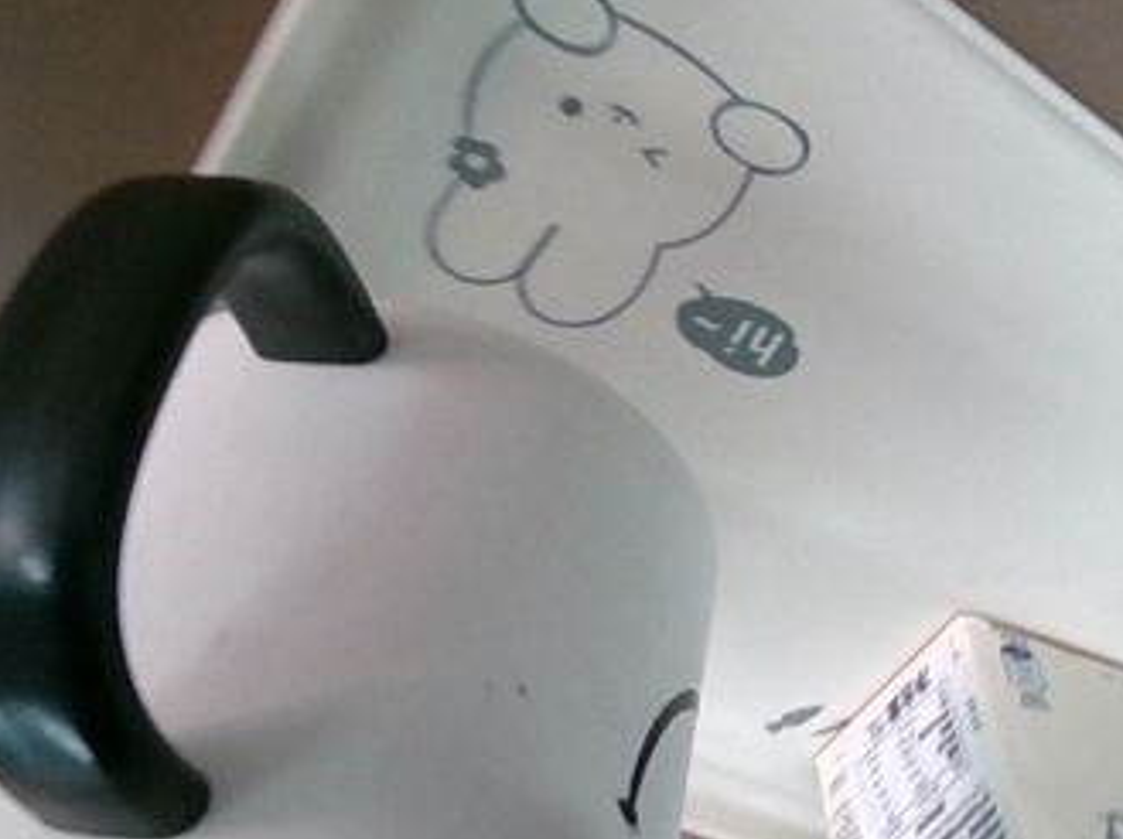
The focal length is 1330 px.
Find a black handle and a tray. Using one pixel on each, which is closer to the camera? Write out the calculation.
Black handle: at (52, 417), depth ~ 9.2 cm
Tray: at (605, 93), depth ~ 23.1 cm
Compare the depths: 9.2 < 23.1
Closer to the camera: black handle
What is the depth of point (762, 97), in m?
0.234
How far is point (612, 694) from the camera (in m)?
0.143
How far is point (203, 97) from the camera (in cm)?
22.8
